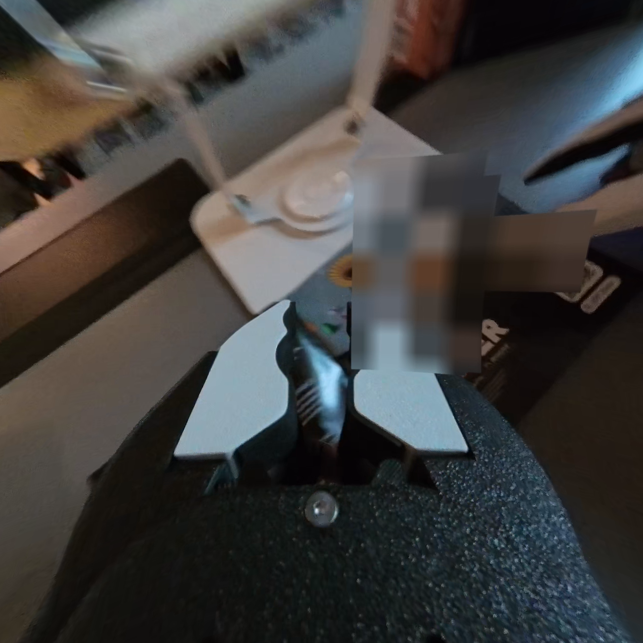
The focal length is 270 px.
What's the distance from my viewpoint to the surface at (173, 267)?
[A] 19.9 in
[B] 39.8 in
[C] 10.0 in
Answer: C
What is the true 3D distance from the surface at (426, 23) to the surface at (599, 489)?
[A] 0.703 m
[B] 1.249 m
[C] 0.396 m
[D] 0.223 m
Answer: C
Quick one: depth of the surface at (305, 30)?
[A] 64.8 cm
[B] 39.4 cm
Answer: A
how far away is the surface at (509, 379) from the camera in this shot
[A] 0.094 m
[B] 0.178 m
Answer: B
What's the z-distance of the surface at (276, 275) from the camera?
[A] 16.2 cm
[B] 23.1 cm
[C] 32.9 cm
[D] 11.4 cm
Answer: B
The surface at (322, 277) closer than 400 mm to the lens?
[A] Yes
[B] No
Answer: A
